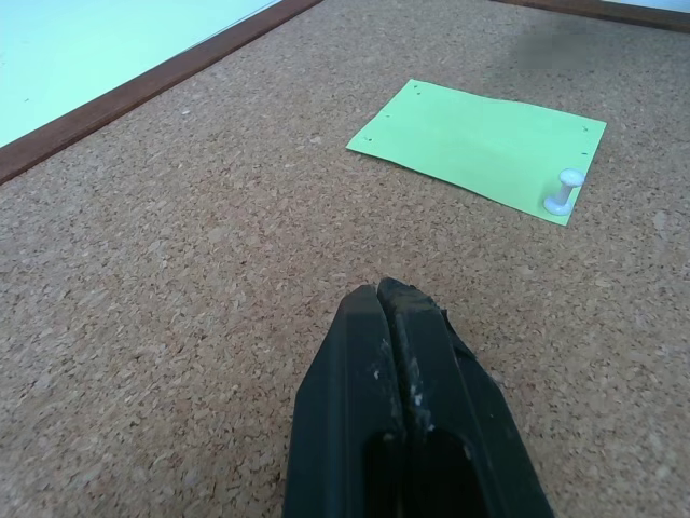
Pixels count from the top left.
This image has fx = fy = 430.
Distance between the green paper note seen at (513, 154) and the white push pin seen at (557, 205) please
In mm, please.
Approximately 28 mm.
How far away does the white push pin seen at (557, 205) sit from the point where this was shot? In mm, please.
It's 125 mm away.
